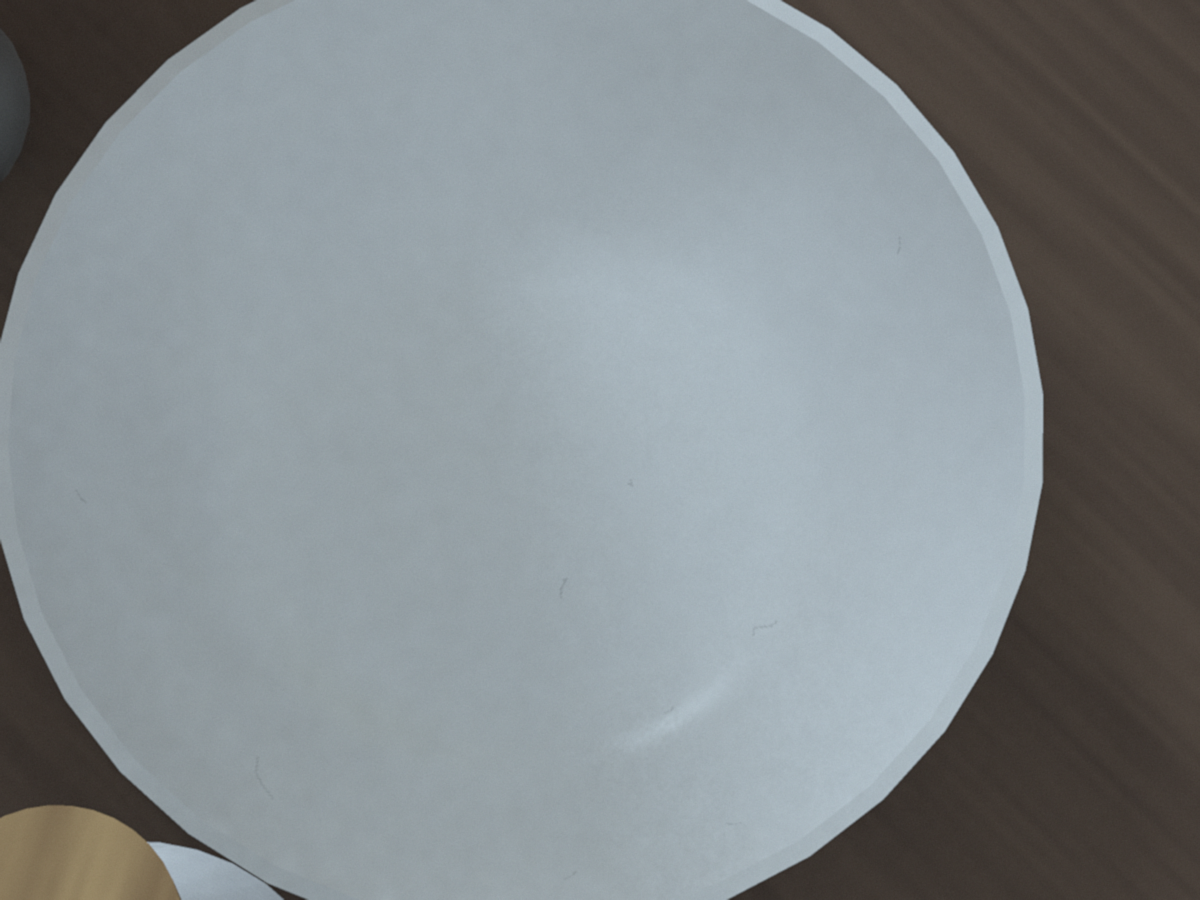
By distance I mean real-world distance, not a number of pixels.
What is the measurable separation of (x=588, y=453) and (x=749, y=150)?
59 mm

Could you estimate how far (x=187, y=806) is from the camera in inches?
28.70

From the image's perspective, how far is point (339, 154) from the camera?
2.578 feet

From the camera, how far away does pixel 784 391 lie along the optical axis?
784mm

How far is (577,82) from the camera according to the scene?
786 mm

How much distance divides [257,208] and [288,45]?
29 mm

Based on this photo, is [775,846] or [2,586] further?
[2,586]

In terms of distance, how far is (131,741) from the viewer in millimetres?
734

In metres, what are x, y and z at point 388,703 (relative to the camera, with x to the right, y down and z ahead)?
(-0.035, 0.042, 0.769)

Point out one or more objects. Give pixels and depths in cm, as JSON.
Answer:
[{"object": "bowl", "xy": [517, 443], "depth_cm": 78.2}]

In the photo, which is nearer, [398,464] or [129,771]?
[129,771]

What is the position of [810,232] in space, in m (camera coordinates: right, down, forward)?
(0.036, -0.037, 0.781)

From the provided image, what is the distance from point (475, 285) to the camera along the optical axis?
79.1 cm

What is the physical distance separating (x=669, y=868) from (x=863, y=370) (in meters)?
0.10

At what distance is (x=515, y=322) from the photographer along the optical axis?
0.79m

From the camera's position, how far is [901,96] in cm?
76.4

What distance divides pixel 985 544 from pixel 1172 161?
0.09m
